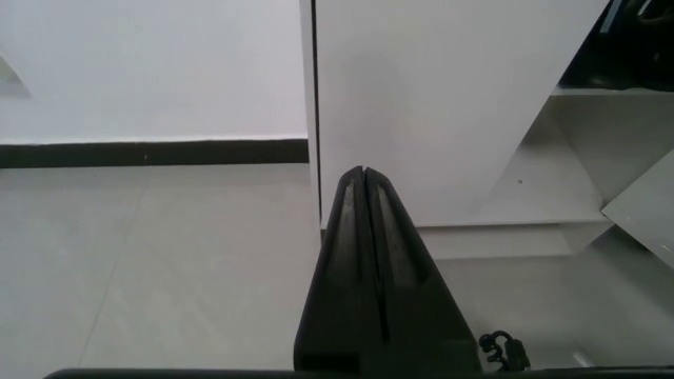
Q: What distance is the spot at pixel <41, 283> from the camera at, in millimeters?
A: 634 millimetres
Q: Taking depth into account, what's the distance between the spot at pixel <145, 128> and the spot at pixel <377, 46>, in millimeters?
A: 603 millimetres
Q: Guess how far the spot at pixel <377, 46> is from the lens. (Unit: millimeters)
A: 315 millimetres
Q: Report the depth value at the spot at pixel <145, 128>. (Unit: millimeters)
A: 725 millimetres
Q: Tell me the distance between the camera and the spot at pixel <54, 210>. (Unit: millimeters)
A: 722 millimetres
